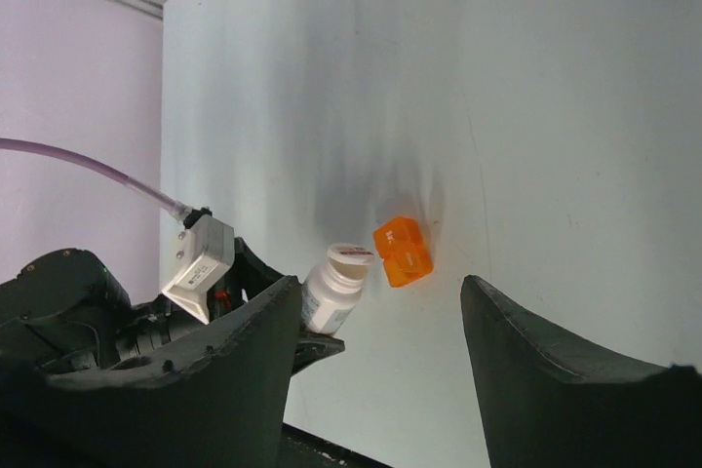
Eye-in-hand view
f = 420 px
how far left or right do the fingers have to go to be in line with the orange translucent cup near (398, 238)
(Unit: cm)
right 1.4 centimeters
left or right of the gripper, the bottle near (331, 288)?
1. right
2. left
2
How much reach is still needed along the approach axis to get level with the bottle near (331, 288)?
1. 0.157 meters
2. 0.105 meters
2
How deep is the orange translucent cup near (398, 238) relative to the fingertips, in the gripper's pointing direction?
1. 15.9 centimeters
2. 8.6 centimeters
1
